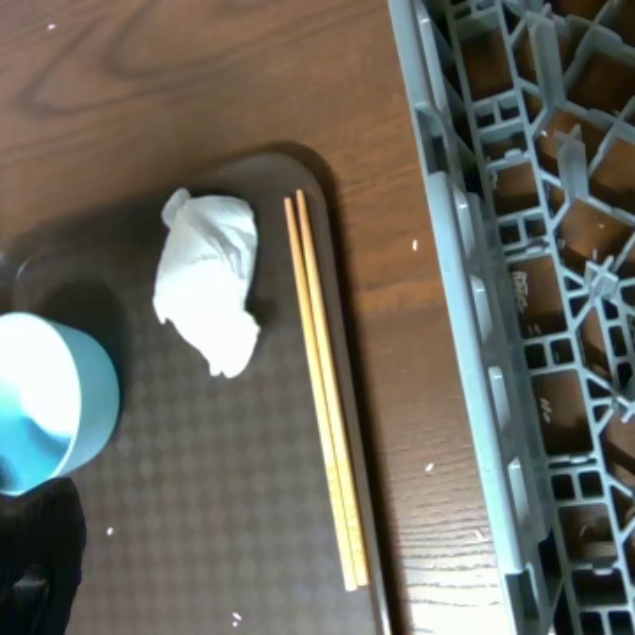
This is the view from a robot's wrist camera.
According to the wrist camera, the grey rack located at (484, 133) sits relative to the claw's center line at 0.032 m up.
In the left-right direction, the brown serving tray located at (179, 473) is displaced from the claw by 0.138 m to the left.
Taken left-right from the claw, the light-blue cup located at (37, 399) is located 0.260 m to the left.
The left-right offset of the grey rack located at (484, 133) with respect to the end effector is 0.053 m to the right.
